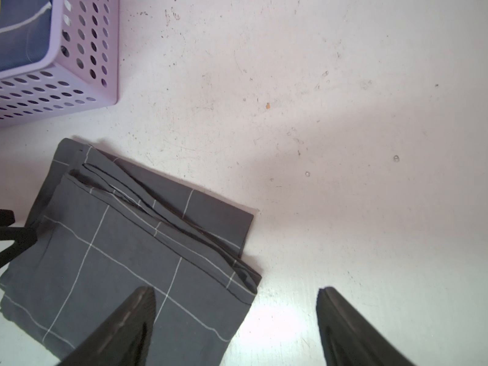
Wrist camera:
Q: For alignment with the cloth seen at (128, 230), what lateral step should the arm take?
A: left: 12.2 centimeters
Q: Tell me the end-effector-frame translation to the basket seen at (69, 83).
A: left: 17.2 centimeters, up: 8.0 centimeters and forward: 15.8 centimeters
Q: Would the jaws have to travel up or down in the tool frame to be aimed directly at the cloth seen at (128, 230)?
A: down
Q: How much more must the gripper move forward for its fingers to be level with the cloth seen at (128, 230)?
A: approx. 11.0 centimeters
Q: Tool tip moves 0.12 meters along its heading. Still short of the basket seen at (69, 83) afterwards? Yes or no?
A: yes
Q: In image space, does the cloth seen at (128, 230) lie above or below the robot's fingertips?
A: above
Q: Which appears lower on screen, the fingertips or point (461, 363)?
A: point (461, 363)
